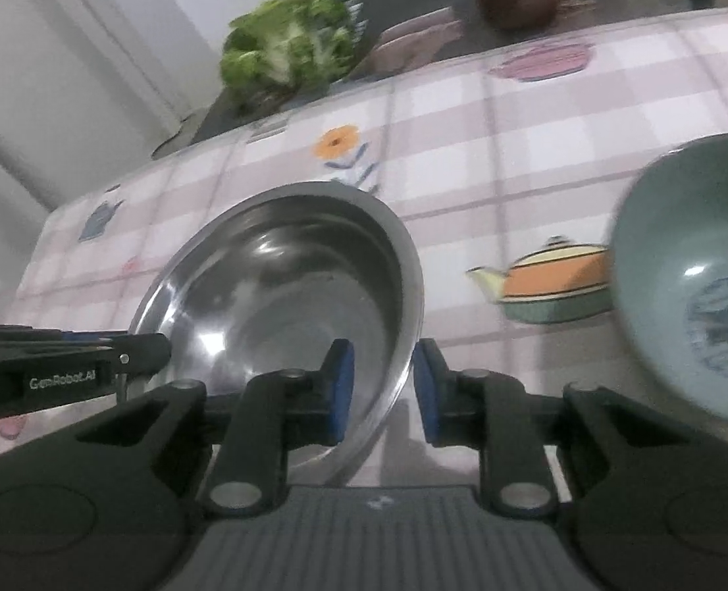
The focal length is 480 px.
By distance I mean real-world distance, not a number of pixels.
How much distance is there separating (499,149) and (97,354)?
0.776 ft

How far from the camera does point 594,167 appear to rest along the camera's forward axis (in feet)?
0.766

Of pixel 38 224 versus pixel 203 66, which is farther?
pixel 203 66

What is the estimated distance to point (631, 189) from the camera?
15.2cm

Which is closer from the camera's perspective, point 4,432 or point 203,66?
point 4,432

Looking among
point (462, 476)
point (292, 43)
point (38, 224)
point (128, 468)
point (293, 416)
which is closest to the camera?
point (128, 468)

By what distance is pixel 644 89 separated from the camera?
9.56 inches

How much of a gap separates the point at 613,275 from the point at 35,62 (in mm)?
1617

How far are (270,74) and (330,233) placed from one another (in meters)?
0.378

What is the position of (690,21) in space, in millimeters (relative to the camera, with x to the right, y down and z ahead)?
(238, -191, 256)

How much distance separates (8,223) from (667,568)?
150.3 cm

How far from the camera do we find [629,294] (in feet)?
0.488

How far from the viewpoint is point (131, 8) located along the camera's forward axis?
4.341 ft

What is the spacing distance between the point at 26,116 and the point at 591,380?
5.024ft

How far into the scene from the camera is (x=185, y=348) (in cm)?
21.7

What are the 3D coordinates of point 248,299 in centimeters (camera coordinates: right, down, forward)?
(-5.4, 0.2, 22.5)

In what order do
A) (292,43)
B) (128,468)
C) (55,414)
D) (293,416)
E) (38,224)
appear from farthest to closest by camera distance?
1. (38,224)
2. (292,43)
3. (55,414)
4. (293,416)
5. (128,468)

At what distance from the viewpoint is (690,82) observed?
0.750 ft

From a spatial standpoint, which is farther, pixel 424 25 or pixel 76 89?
pixel 76 89

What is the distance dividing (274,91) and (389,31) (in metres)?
0.154

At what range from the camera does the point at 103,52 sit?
1.344m

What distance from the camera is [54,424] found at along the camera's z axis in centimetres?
32.2

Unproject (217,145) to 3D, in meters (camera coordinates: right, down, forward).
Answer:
(-0.137, -0.136, 0.427)
